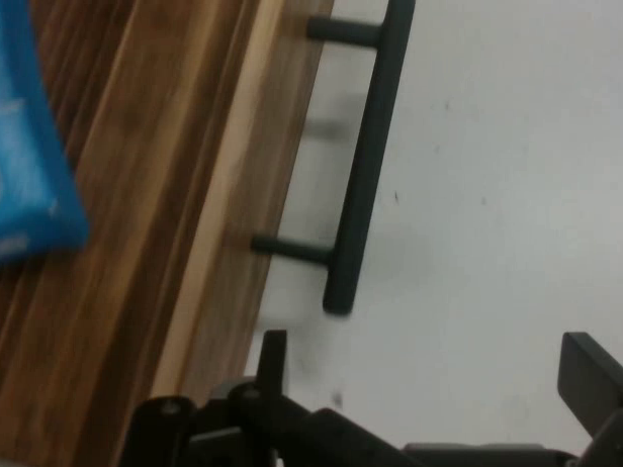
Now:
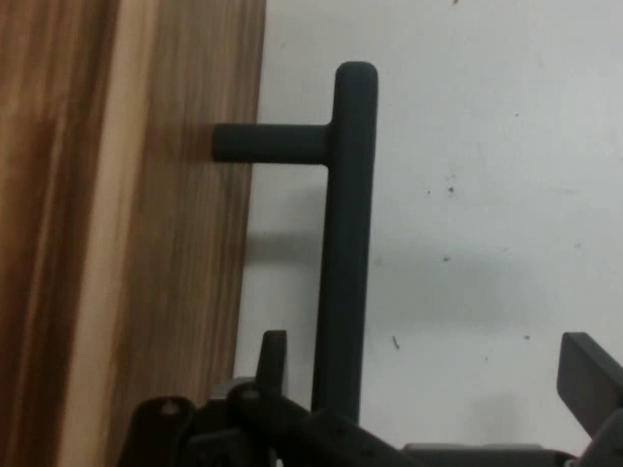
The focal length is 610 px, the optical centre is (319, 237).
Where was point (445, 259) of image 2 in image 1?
[436, 151]
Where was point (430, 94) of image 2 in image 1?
[441, 48]
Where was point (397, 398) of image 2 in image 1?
[392, 232]
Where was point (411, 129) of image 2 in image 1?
[425, 68]
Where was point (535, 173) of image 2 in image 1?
[504, 105]
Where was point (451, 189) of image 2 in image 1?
[447, 106]
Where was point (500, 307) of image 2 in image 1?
[468, 184]
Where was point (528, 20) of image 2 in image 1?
[512, 11]
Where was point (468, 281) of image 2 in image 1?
[450, 166]
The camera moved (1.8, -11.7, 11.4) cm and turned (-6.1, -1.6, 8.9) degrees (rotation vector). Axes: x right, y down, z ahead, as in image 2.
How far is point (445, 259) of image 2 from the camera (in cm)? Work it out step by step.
Match in image 1: (436, 151)
Lens distortion: small
Without the rotation = (436, 151) rotated by (6.1, 1.6, -8.9) degrees = (436, 64)
Shift in y = 64 - 259 = -195 px
Pixels from centre = 64 - 237 = -173 px
Depth = (focal length * move down - pixels from centre * move ahead) / shift = (610 * (-11.7) - (-173) * 11.4) / (-195) = (-7137 - (-1972.2)) / (-195) = -5164.8 / (-195) = 26.5 cm
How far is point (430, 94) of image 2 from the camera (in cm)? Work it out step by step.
Match in image 1: (441, 48)
Lens distortion: small
Without the rotation = (441, 48) rotated by (6.1, 1.6, -8.9) degrees = (427, -46)
Shift in y = -46 - 94 = -140 px
Pixels from centre = -46 - 237 = -283 px
Depth = (focal length * move down - pixels from centre * move ahead) / shift = (610 * (-11.7) - (-283) * 11.4) / (-140) = (-7137 - (-3226.2)) / (-140) = -3910.8 / (-140) = 27.9 cm
